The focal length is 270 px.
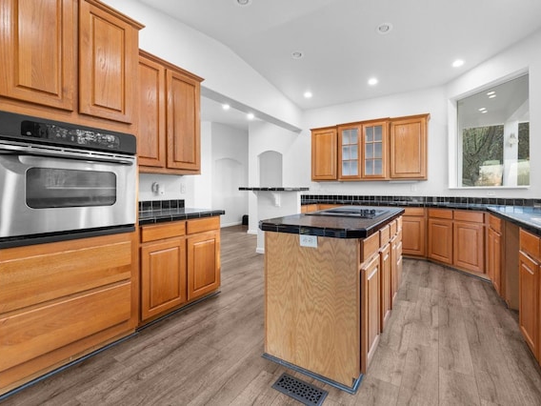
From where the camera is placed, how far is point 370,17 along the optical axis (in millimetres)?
2996

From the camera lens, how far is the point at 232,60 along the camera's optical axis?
3.88 metres

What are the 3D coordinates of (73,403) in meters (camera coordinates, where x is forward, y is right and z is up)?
(1.53, -1.06, -1.09)

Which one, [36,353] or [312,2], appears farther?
[312,2]

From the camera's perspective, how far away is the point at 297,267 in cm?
173

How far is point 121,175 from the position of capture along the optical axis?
84.0 inches

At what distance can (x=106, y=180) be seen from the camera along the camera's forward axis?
6.76 feet

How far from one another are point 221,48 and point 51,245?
3100mm

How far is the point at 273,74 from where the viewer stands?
14.9ft

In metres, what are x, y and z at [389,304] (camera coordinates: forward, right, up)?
(2.34, 1.05, -0.89)

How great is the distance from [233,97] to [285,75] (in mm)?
1175

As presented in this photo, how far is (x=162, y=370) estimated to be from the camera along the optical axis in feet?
5.89

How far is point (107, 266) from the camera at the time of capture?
6.67ft

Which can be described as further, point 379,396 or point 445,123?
point 445,123

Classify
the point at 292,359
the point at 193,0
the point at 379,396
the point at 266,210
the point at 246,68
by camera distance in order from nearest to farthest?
the point at 379,396 < the point at 292,359 < the point at 193,0 < the point at 246,68 < the point at 266,210

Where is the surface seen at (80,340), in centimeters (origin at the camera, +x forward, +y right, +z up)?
(191, -128, -93)

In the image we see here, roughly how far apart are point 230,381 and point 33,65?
225cm

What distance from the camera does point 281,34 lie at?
3.43 m

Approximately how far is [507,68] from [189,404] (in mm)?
5011

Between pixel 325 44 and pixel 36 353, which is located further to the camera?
pixel 325 44

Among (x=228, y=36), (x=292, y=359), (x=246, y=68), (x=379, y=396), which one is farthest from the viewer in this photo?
(x=246, y=68)

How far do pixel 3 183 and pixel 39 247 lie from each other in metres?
0.41

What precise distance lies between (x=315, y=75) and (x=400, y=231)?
3.04 meters
